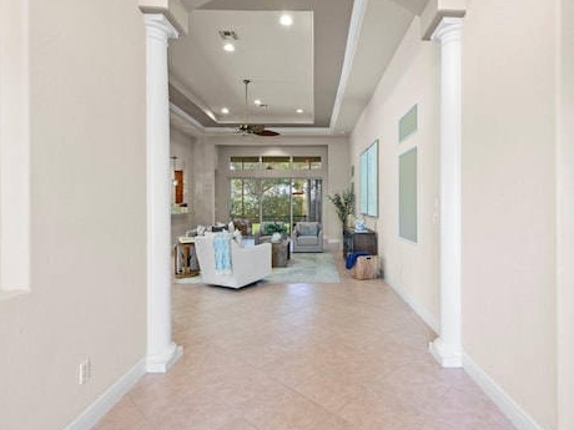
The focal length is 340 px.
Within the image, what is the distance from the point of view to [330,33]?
175 inches

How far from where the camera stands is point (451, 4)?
8.35 feet

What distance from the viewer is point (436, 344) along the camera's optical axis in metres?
2.81

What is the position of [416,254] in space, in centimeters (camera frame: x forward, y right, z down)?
(405, 161, 49)

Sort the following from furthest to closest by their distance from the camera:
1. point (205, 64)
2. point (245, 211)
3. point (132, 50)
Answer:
point (245, 211), point (205, 64), point (132, 50)

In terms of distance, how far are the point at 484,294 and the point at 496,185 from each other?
0.78 meters

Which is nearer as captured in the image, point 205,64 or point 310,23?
point 310,23

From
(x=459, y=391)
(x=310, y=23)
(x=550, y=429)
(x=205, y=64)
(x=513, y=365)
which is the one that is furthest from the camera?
(x=205, y=64)

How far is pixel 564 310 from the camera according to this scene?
1544 millimetres

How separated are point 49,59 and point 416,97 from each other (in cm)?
354

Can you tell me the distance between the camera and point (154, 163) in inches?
112

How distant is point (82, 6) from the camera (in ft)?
7.18

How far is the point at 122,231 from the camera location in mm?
2550

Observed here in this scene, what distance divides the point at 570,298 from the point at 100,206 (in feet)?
8.96

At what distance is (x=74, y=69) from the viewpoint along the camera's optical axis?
83.0 inches

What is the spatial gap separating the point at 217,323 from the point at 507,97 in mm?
3459

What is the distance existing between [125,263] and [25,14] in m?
1.52

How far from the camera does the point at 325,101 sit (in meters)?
7.50

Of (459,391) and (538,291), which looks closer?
(538,291)

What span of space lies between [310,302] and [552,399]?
3208 mm

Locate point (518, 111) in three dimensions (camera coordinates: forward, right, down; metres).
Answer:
(1.89, 1.37, -0.61)

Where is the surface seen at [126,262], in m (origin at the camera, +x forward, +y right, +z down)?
(2.59, -1.13, 0.34)

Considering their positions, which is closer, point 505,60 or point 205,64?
point 505,60
